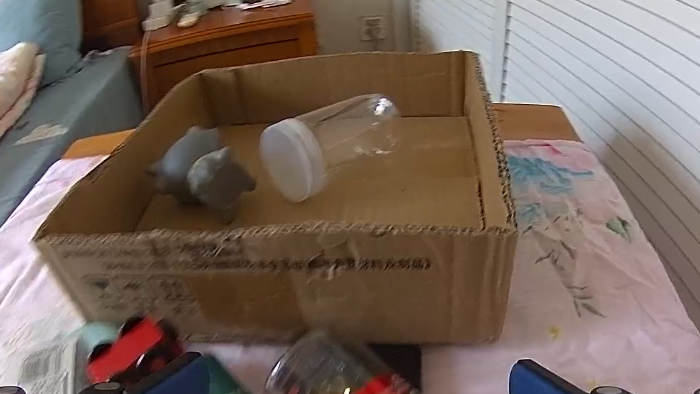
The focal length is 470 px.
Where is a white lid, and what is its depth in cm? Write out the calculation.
Pixel: (288, 148)
Endpoints: (274, 123), (312, 194)
Size in the image = √((312 - 274)² + (194 - 123)²) = 81 px
True size ≈ 5.0 cm
Depth = focal length · true size / size in the image = 470 · 5.0 / 81 = 29.0 cm
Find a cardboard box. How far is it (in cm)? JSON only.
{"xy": [403, 250], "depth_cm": 18.9}
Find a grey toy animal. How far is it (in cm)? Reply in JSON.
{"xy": [197, 170], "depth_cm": 27.7}
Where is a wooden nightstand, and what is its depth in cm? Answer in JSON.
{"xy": [263, 34], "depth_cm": 102.9}
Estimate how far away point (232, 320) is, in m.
0.233
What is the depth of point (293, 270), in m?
0.203
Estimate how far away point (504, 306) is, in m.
0.207
